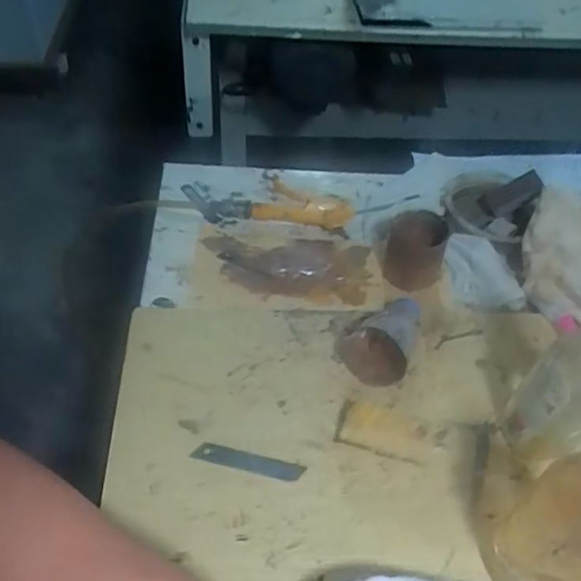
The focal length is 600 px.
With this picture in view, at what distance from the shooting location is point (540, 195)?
2.437ft

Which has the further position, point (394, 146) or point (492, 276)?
point (394, 146)

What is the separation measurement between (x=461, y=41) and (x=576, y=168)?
0.36 m

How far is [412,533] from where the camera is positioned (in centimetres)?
50.8

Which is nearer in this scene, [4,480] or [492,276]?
[4,480]

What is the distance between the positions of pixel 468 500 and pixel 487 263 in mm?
295

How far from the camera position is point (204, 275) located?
27.52 inches

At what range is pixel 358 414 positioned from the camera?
54.7cm

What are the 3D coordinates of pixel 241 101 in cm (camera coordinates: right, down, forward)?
(-12.6, -48.1, 152.7)

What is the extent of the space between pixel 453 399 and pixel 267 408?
0.19 metres

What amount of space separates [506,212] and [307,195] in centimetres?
25.6

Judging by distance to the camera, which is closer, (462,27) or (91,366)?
(462,27)

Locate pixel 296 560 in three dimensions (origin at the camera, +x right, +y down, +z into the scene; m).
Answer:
(0.005, 0.221, 0.490)

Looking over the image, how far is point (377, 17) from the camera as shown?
109.6 cm

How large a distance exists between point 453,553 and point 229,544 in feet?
0.61

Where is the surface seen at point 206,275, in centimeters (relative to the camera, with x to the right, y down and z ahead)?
(-9.7, -1.8, 69.8)

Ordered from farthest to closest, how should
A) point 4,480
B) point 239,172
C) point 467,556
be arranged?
point 239,172
point 467,556
point 4,480

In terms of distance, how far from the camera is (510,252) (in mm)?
718

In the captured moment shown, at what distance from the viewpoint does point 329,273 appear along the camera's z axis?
70.5cm

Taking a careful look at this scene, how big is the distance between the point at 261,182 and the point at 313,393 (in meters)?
0.32

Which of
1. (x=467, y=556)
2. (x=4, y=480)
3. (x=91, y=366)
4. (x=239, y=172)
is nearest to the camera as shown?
(x=4, y=480)

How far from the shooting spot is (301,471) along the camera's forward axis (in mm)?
542

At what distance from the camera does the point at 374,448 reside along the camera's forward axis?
21.57 inches
